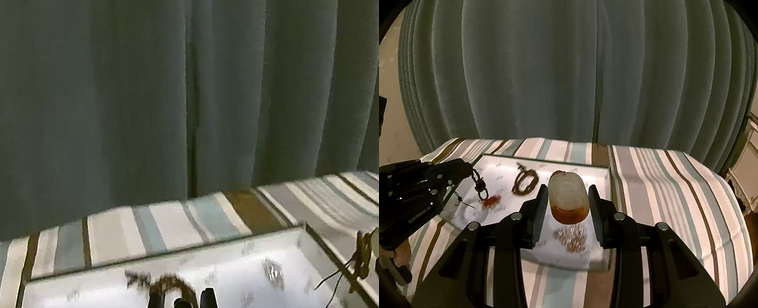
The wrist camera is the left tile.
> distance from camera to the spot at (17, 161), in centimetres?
54.0 centimetres.
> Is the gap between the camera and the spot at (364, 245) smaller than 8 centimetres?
No.
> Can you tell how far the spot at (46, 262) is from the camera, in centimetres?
32.8 centimetres.
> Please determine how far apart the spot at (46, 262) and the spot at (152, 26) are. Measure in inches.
17.7 inches.
